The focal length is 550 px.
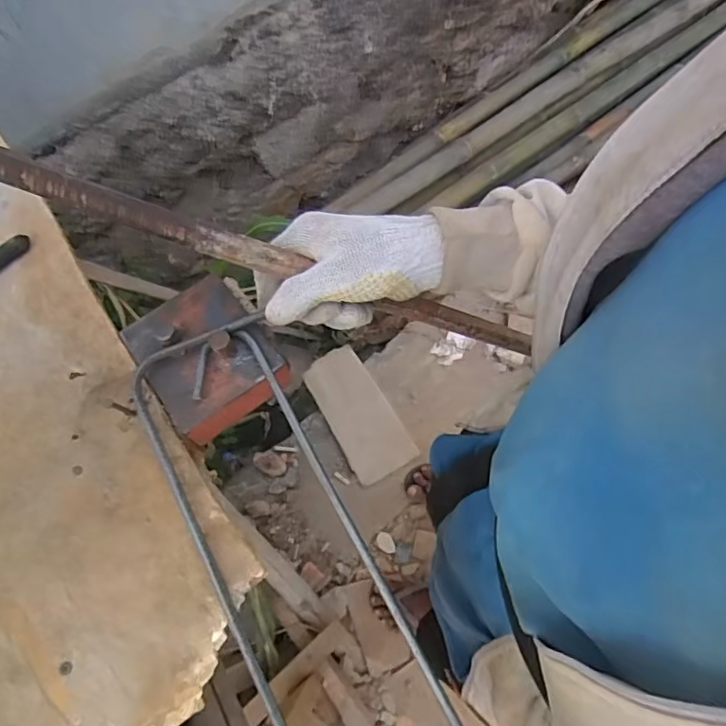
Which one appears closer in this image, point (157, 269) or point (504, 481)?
point (504, 481)

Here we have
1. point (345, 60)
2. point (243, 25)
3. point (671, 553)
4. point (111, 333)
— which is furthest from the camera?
point (345, 60)

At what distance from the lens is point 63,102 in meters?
1.06

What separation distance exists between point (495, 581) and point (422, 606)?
93.4 centimetres

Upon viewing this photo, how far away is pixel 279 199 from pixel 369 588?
110.3cm

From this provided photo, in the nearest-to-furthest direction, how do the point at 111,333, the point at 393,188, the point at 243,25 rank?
1. the point at 111,333
2. the point at 243,25
3. the point at 393,188

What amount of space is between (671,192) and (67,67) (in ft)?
3.85

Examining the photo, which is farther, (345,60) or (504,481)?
(345,60)

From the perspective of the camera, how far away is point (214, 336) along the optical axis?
0.39 m

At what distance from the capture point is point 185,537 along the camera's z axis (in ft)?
1.22

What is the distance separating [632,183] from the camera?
0.25 metres

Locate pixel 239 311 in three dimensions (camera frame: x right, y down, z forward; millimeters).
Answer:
(-98, -40, 424)

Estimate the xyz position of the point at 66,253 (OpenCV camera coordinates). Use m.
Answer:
(-0.242, -0.090, 0.428)

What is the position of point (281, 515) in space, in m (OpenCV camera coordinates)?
(-0.199, 0.364, 1.331)

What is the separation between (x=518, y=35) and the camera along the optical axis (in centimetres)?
193.7

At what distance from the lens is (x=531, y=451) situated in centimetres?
33.0

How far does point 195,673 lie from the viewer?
349 millimetres

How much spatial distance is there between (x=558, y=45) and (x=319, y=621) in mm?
2042

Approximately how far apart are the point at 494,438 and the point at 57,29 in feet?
3.49

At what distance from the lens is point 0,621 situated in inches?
13.90

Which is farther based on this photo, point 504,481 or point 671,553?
point 504,481

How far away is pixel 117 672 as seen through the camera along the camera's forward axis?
13.79 inches

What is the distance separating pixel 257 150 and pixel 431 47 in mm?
668
